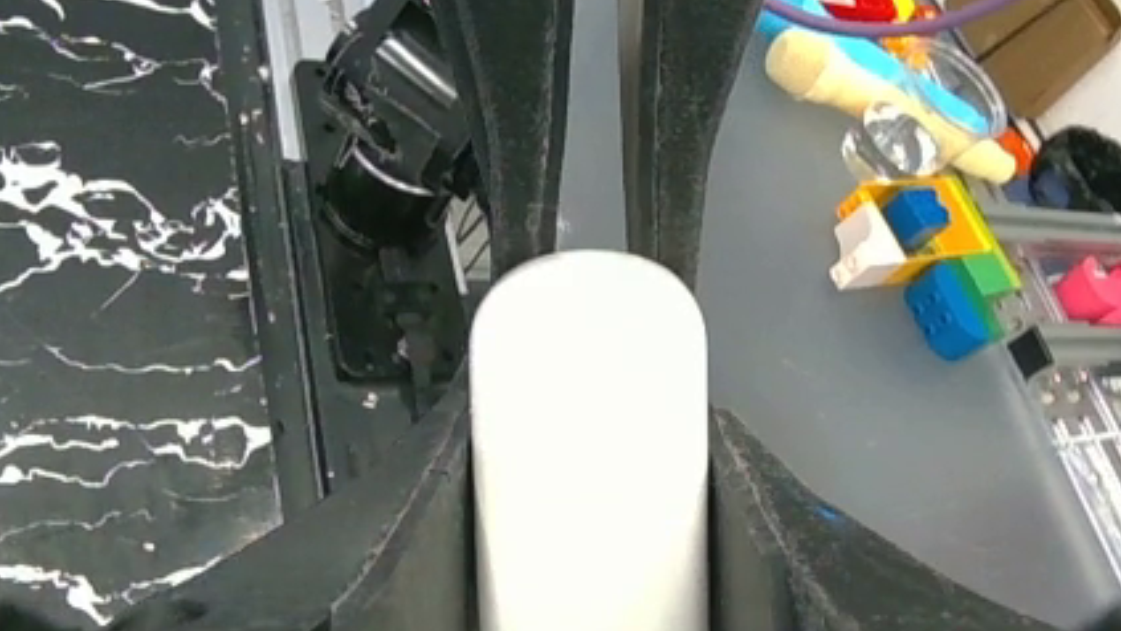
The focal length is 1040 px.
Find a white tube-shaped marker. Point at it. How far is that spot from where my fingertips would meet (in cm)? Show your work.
Where the fingertips would meet: at (590, 421), depth ≈ 14.9 cm
White tube-shaped marker: at (589, 338), depth ≈ 11.9 cm
Ahead = object depth - fingertip depth = 11.9 - 14.9 = -3.0 cm
Right of the fingertips ≈ 0.0 cm
Down from the fingertips ≈ -1.3 cm
Total distance = √(ahead² + right² + down²) = √((-3.0)² + 0.0² + (-1.3)²) = 3.3 cm
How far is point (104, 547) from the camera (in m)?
0.408
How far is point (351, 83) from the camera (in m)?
0.445
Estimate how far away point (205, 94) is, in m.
0.546
